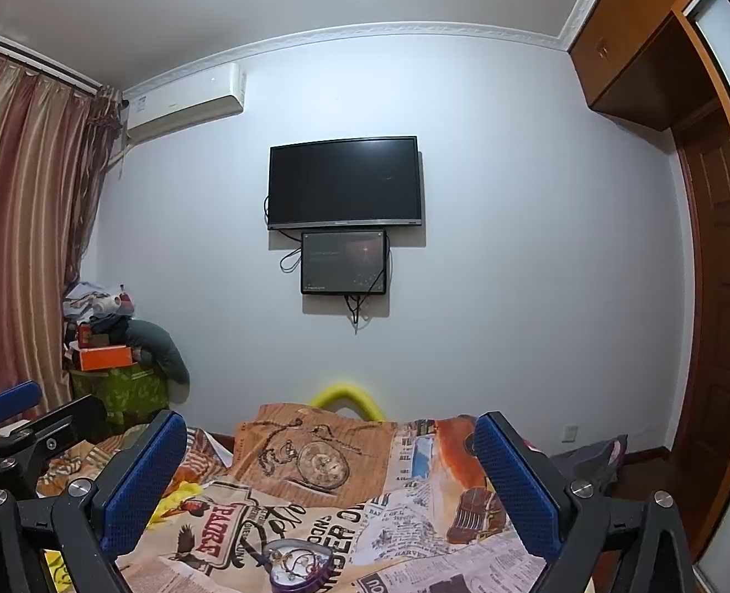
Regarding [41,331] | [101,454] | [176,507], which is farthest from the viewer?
[41,331]

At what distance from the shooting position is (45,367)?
117.8 centimetres

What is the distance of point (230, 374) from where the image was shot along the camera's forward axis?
169.0cm

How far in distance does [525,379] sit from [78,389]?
91.50 inches

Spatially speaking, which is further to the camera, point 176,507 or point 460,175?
point 460,175

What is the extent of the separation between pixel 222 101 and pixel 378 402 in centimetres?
183.5

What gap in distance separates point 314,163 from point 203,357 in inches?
46.60

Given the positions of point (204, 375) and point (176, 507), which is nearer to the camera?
point (176, 507)

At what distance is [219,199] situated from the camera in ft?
5.58

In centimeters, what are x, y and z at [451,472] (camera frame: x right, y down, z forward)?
(22.3, 42.2, 73.8)

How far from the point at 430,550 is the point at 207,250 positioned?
174.2cm

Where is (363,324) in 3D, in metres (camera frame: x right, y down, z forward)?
(-0.008, 0.130, 1.614)

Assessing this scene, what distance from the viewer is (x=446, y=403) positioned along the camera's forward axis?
5.144ft

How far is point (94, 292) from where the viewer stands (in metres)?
1.58

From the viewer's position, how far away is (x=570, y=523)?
66mm

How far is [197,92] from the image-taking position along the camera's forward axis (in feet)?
5.17

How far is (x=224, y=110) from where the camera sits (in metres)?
1.67

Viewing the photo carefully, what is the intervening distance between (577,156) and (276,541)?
2020mm

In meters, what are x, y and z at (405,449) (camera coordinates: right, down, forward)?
(0.120, 0.419, 0.878)

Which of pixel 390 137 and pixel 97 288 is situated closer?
pixel 390 137

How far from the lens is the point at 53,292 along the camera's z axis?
4.282 ft

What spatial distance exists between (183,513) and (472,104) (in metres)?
1.99

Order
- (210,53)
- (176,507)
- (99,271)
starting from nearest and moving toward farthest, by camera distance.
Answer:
(176,507), (210,53), (99,271)
